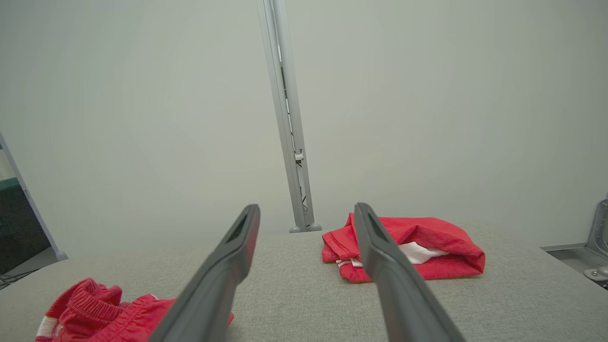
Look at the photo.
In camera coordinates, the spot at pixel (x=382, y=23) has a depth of 63.2 centimetres.
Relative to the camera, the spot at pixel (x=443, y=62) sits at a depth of 64.4 centimetres.
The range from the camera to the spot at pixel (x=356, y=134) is 72.0 centimetres.
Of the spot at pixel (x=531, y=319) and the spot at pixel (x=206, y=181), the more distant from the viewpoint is the spot at pixel (x=206, y=181).
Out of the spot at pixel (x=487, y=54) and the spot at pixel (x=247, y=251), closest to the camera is the spot at pixel (x=247, y=251).
